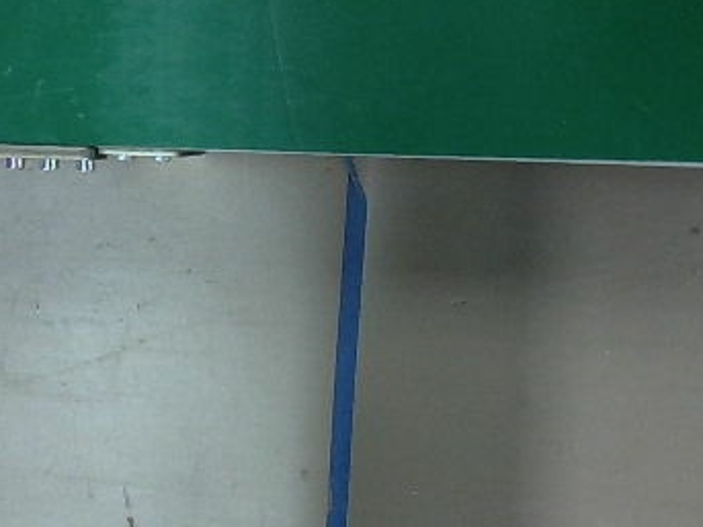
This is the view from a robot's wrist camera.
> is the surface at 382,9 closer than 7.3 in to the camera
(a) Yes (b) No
b
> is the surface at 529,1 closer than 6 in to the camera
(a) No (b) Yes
a
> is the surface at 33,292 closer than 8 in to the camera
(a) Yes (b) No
b
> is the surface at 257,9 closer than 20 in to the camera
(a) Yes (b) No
a
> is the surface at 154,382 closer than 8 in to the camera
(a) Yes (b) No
b
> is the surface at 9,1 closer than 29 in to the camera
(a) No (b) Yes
b
